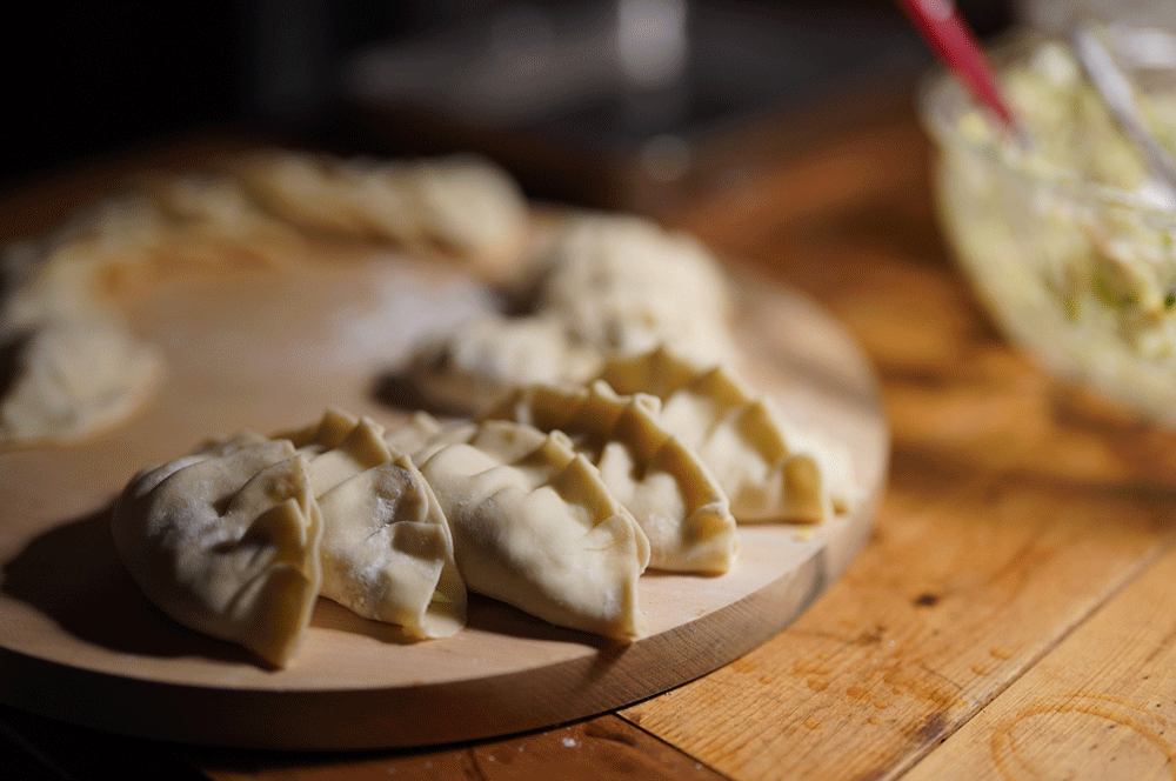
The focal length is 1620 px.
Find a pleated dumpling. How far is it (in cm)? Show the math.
Location: (739, 439)
Endpoints: (614, 359), (842, 509)
Apparent span = √((842 − 614)² + (509 − 359)²) = 273 px
Actual span ≈ 8.5 cm
Depth = focal length × actual span / apparent span = 1620 × 8.5 / 273 = 50.4 cm
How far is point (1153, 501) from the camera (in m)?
0.544
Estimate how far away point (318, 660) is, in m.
0.436
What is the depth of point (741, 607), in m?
0.466
